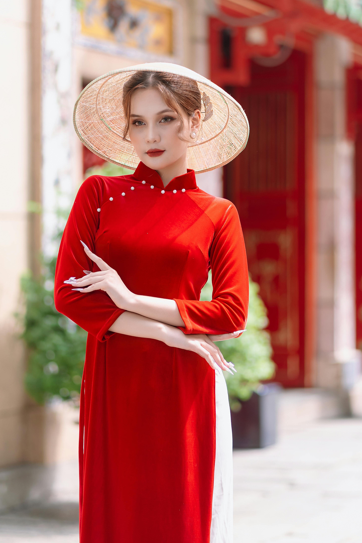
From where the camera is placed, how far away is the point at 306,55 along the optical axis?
19471mm

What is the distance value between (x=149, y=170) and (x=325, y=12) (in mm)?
10018

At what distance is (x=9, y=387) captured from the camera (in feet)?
37.8

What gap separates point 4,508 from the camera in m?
11.1

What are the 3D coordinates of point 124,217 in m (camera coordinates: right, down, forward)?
(-0.15, -0.15, 5.35)

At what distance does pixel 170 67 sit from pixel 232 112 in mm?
363

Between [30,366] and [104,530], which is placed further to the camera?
[30,366]

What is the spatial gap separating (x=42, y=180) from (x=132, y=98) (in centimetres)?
645

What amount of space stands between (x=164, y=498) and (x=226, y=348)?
6835 millimetres

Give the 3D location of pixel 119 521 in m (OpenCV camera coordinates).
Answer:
(-0.16, 0.66, 5.26)

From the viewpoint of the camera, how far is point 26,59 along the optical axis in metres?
11.8

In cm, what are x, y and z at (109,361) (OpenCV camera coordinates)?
(-19, 24, 533)

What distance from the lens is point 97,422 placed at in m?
5.33

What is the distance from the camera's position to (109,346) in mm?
5341

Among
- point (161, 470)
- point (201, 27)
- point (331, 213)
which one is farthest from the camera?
point (331, 213)

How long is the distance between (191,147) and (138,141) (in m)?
0.60

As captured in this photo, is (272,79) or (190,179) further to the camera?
(272,79)

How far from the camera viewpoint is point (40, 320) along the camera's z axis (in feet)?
37.0

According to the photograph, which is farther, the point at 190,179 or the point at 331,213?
the point at 331,213

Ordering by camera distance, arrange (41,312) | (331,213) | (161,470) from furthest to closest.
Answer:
(331,213) → (41,312) → (161,470)

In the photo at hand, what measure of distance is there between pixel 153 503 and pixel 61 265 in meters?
0.68

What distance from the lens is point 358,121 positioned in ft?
73.3

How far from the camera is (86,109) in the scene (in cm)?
571
